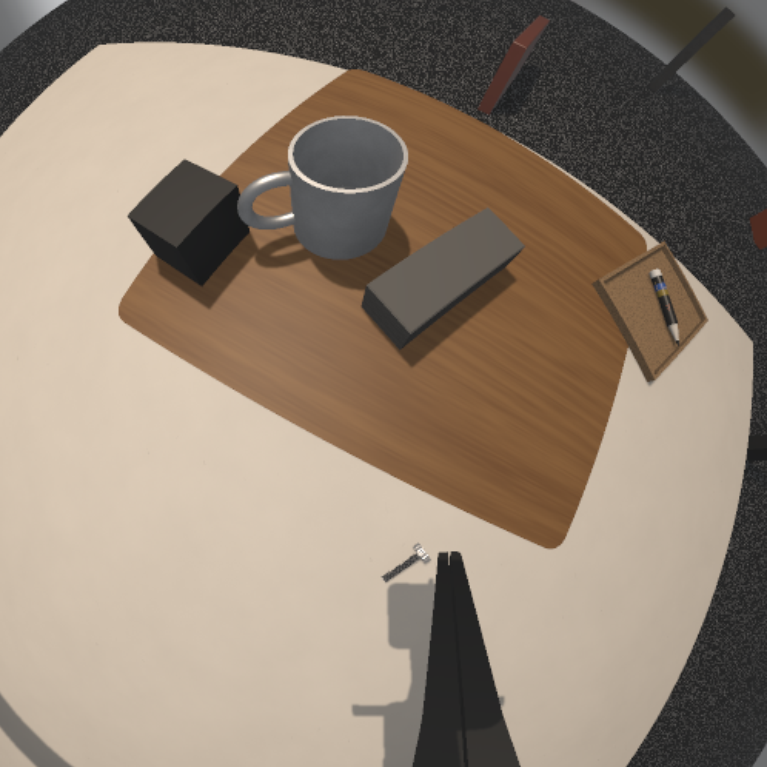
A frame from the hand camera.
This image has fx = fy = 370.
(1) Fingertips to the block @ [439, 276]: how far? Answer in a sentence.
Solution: I estimate 0.178 meters.
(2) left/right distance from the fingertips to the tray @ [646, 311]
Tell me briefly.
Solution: 0.220 meters to the right.
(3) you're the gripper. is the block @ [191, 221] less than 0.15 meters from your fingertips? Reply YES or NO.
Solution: NO.
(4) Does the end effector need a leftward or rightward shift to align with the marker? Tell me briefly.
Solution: Easy: right.
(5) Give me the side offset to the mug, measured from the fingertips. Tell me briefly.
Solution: About 0.073 meters to the left, I think.
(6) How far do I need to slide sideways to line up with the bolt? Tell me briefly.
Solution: Probably 0.017 meters to the left.
